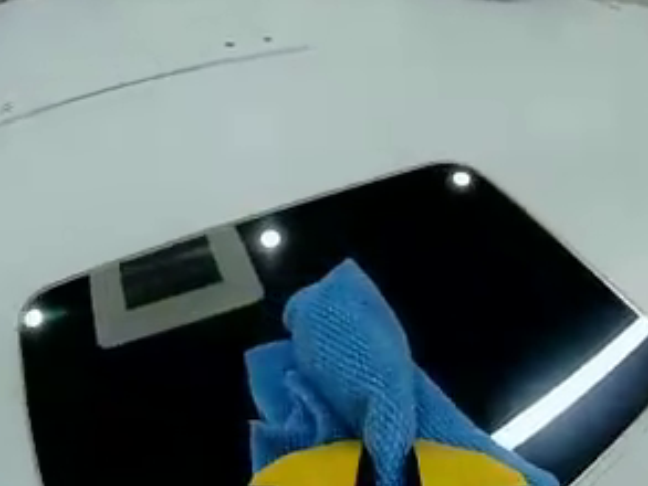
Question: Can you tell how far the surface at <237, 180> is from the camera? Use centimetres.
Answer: 24 cm

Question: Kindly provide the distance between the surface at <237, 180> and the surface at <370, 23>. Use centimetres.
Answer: 29 cm

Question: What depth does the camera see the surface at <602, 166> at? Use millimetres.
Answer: 258 mm

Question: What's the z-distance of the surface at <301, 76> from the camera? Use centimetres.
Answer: 33 cm

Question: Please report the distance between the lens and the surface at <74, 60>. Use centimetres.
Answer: 37 cm

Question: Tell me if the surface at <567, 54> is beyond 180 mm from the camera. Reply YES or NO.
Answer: YES

